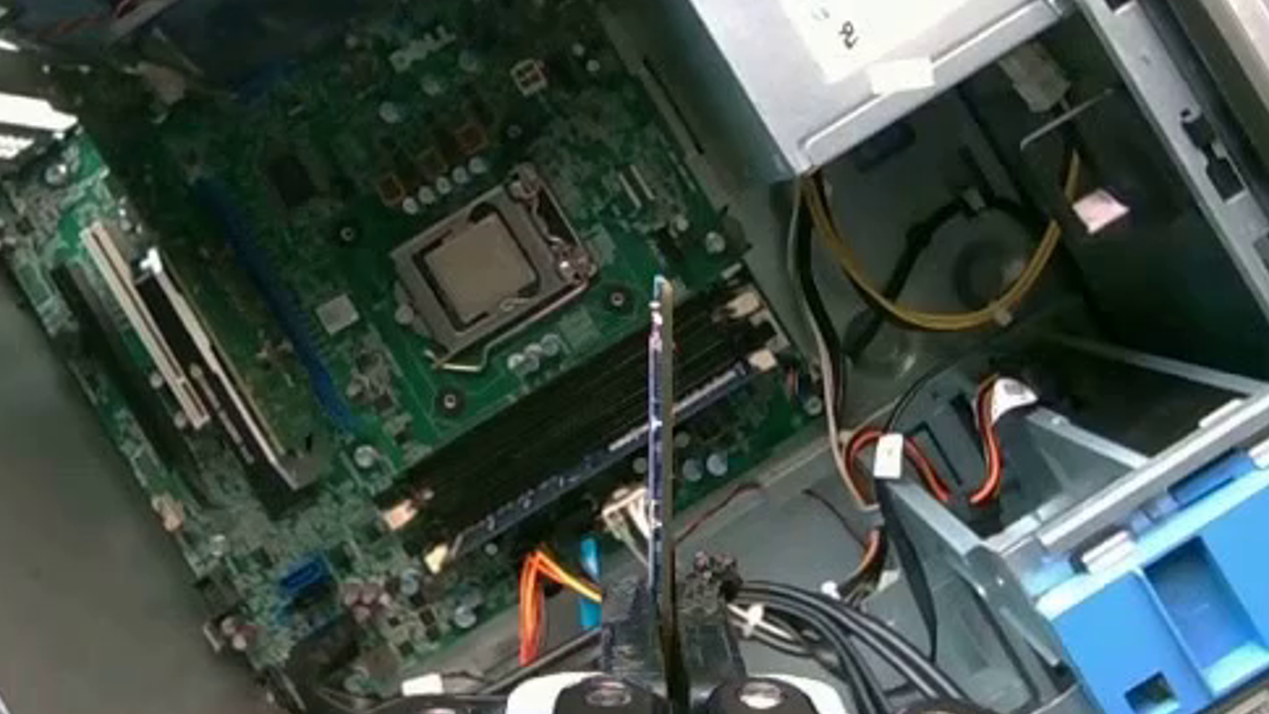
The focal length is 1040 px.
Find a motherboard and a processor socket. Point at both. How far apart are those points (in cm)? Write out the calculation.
Motherboard: pixel (336, 286), depth ≈ 39.7 cm
Processor socket: pixel (506, 257), depth ≈ 39.2 cm
Gap across the image ≈ 6.6 cm
Depth gap = 39.7 - 39.2 = 0.5 cm
Distance = √(gap across the image² + depth gap²) = √(6.6² + 0.5²) = 6.6 cm
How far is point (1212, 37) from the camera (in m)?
0.24
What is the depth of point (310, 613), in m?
0.39
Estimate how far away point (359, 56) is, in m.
0.40
